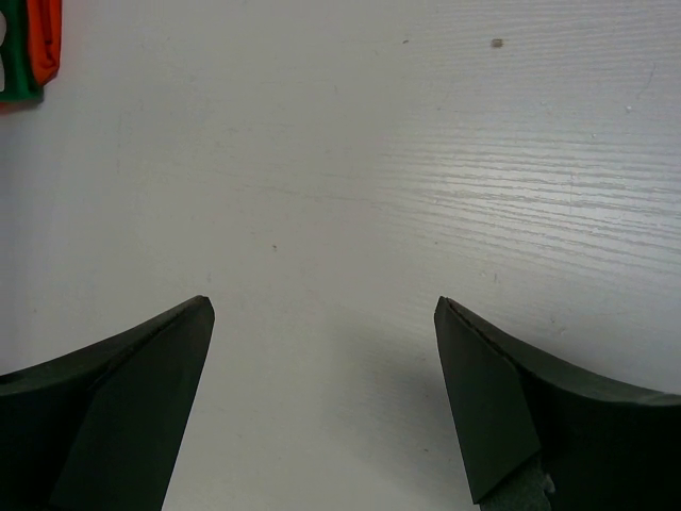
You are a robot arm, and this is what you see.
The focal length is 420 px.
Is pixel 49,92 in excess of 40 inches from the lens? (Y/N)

N.

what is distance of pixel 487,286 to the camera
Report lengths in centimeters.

Around 22.5 centimeters.

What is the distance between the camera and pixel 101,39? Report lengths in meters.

Around 0.417 meters.

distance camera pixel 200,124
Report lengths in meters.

Around 0.341 meters.

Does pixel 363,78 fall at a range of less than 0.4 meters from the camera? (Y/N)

Y.

